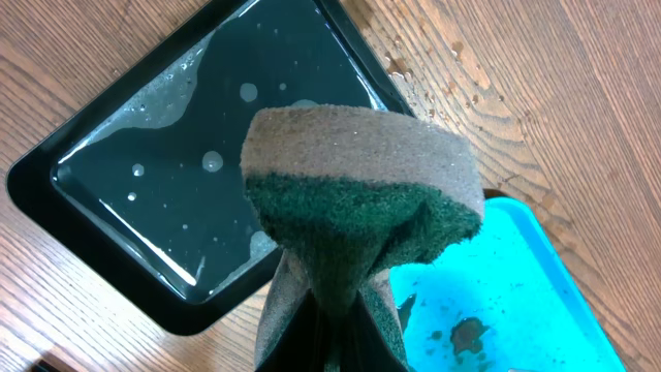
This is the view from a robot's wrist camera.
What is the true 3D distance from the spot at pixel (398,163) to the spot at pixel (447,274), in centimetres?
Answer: 31.2cm
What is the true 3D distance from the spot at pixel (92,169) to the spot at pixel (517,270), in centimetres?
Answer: 41.4cm
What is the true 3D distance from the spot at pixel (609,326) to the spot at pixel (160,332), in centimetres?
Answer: 51.0cm
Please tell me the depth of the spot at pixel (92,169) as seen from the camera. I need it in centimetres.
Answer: 26.7cm
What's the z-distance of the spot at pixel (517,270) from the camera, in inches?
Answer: 14.0in
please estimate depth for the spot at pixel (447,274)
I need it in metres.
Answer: 0.345m
